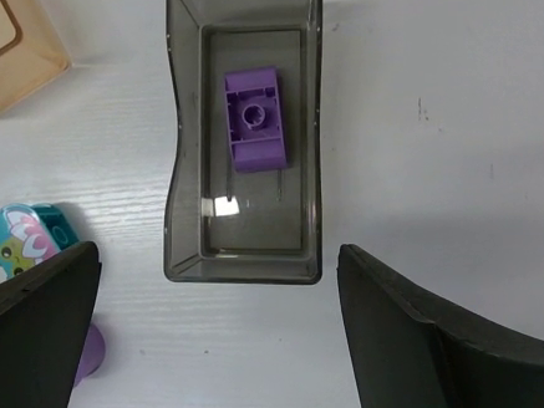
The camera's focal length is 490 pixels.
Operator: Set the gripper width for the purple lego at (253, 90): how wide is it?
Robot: 1.3 in
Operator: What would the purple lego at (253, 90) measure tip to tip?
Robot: 2.3 in
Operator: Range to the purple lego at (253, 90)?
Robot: 11.2 in
